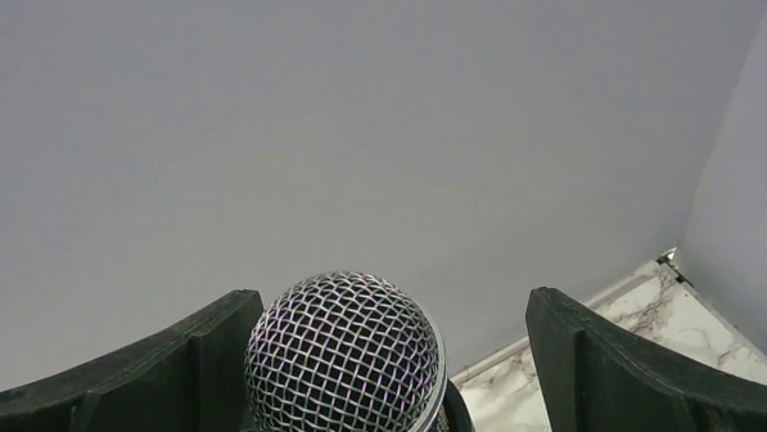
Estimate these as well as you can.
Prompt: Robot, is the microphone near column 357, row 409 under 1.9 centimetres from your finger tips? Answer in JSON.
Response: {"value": false}

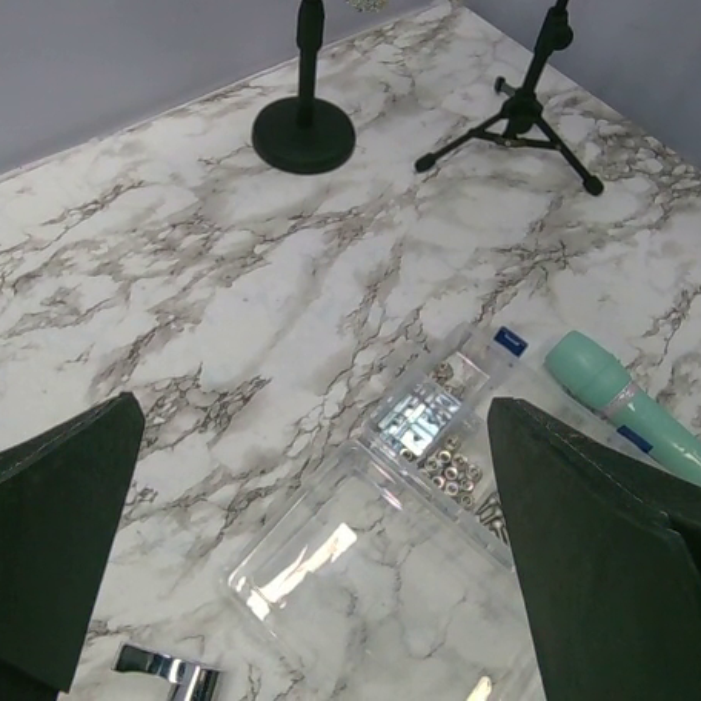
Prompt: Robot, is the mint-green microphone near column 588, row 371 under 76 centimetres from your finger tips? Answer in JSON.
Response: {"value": true}

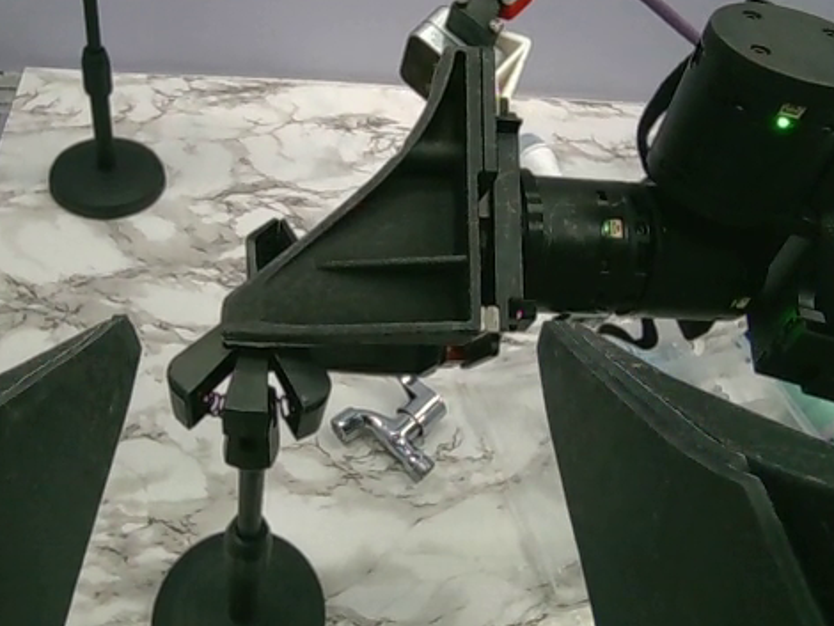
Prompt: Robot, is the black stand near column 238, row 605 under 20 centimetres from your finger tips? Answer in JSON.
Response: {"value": false}

